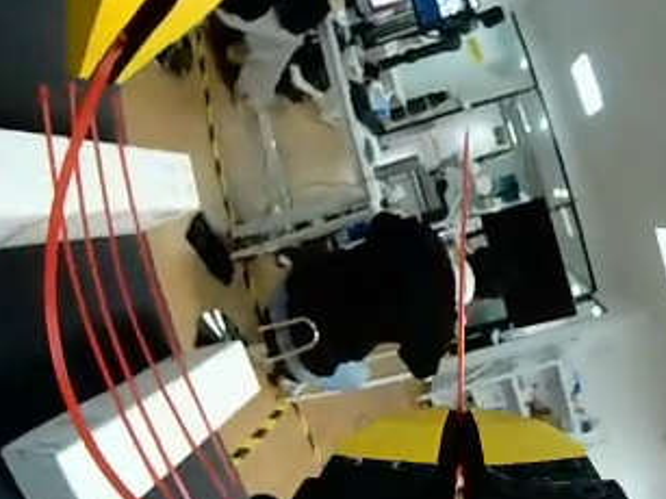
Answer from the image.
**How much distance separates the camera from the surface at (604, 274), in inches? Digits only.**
194.6

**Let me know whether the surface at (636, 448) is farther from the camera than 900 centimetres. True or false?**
false

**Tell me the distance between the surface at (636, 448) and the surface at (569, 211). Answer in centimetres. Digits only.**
311.9

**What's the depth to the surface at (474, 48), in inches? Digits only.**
192.1

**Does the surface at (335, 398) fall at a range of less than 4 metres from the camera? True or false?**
true

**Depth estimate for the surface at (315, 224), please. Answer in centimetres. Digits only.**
203.5

